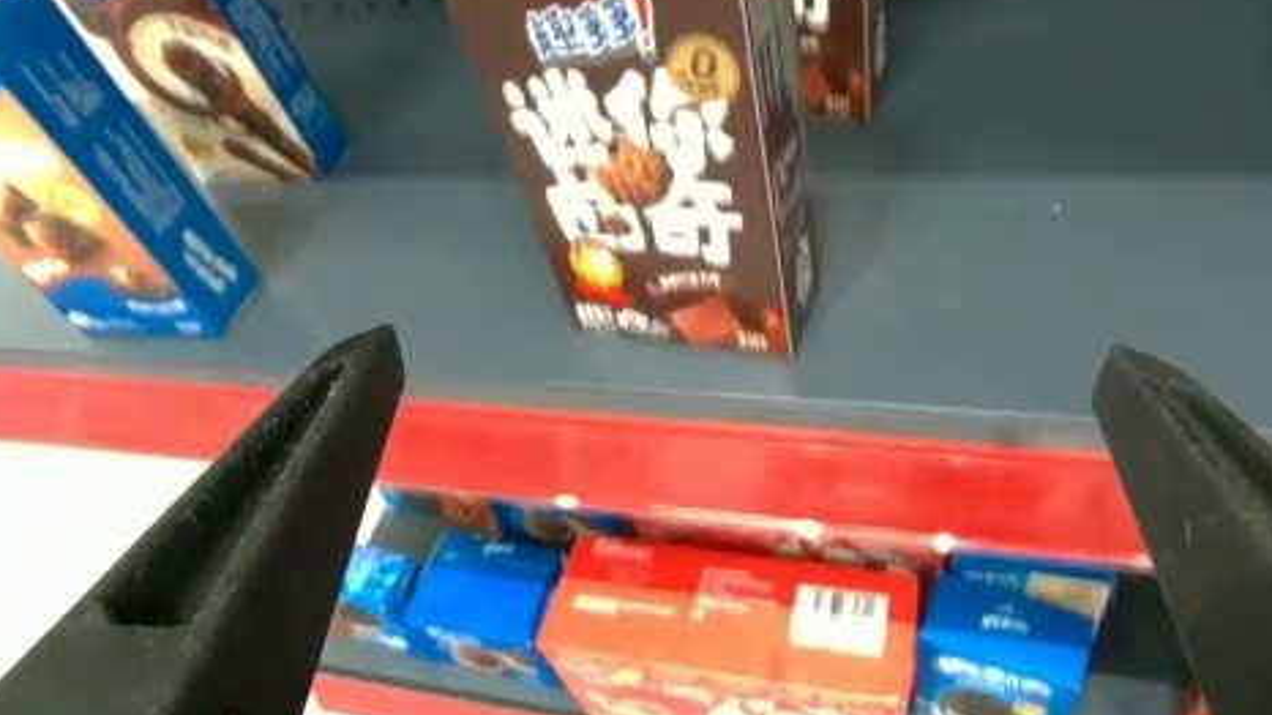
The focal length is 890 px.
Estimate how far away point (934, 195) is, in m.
0.370
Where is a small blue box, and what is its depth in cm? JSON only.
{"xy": [1014, 609], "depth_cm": 55.6}
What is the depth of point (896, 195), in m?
0.375
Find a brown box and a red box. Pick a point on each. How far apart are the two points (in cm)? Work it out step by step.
Brown box: at (626, 23), depth ≈ 24.3 cm
Red box: at (735, 650), depth ≈ 55.4 cm
Difference in the image plane ≈ 25.7 cm
Depth difference = 55.4 − 24.3 = 31.1 cm
Straight-line distance = √(difference in the image plane² + depth difference²) = √(25.7² + 31.1²) = 40.3 cm
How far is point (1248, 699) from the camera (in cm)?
9.1
